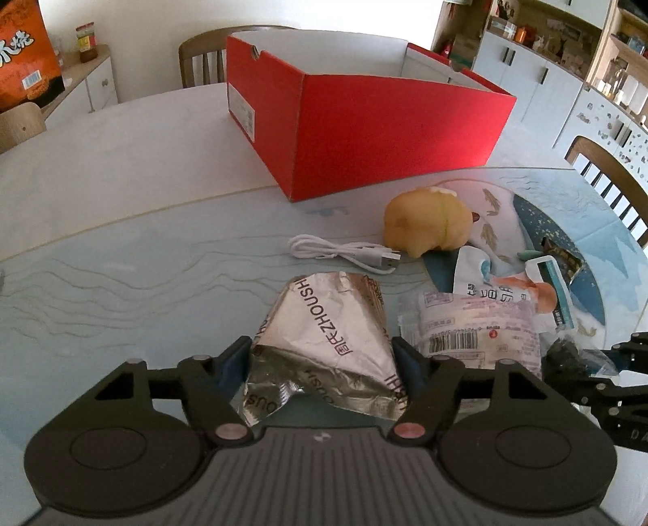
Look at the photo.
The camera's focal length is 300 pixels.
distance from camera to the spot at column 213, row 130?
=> Around 31.1 cm
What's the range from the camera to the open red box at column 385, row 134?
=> Around 22.6 cm
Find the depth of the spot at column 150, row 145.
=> Around 28.5 cm
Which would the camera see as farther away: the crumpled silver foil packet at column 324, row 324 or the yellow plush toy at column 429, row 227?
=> The yellow plush toy
